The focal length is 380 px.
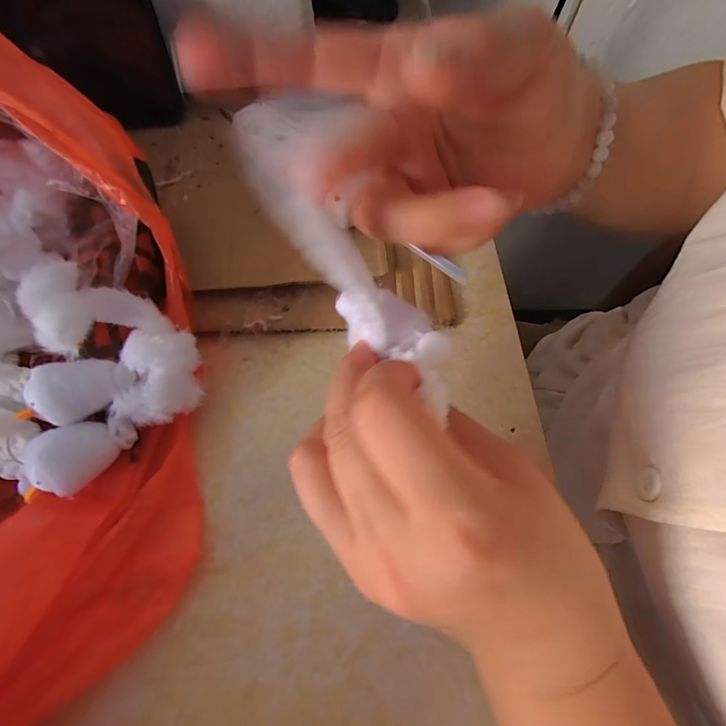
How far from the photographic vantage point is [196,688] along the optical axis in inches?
6.28

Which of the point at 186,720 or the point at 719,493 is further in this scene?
the point at 186,720

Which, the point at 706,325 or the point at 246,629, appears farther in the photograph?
the point at 246,629

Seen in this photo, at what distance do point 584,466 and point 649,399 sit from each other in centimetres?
8.4

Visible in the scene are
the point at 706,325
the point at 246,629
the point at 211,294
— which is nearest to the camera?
the point at 706,325

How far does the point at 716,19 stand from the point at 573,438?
49.7cm

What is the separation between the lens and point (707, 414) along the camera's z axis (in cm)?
13.2

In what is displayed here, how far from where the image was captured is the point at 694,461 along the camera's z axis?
13.1cm

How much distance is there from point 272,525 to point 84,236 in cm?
18.3

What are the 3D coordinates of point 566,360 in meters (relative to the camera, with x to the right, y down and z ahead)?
(0.160, -0.002, 0.303)

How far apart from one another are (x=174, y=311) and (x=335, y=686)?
0.185 metres

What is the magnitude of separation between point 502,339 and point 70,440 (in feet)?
0.738

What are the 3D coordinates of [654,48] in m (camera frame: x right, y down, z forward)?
(0.321, -0.347, 0.429)

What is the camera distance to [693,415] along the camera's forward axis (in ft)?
0.444

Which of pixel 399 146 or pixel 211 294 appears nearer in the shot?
pixel 399 146

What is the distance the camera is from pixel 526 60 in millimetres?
119

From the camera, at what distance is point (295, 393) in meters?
0.215

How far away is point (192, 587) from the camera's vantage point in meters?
0.174

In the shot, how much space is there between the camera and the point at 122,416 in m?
0.179

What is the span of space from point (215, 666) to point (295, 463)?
11.1 centimetres

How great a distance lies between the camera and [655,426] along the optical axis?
0.149m

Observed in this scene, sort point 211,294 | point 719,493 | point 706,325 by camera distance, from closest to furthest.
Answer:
point 719,493, point 706,325, point 211,294

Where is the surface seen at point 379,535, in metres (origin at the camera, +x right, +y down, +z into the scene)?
(0.004, 0.047, 0.105)
